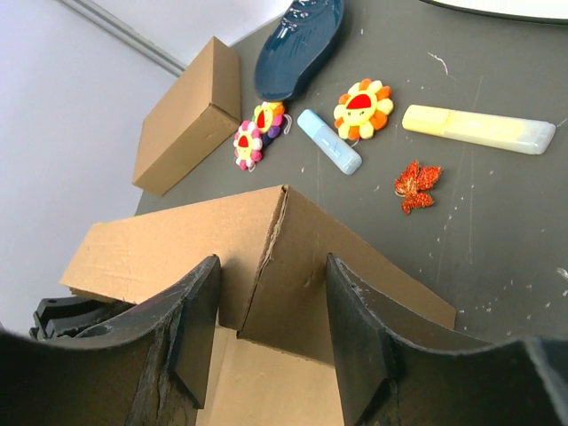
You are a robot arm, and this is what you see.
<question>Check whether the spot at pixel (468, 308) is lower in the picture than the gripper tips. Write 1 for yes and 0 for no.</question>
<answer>1</answer>
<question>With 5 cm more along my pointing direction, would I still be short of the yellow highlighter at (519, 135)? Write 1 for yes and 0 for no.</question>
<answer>1</answer>
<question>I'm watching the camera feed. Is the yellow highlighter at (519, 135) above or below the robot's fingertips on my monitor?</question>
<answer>above</answer>
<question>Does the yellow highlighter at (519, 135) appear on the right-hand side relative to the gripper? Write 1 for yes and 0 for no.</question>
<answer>1</answer>
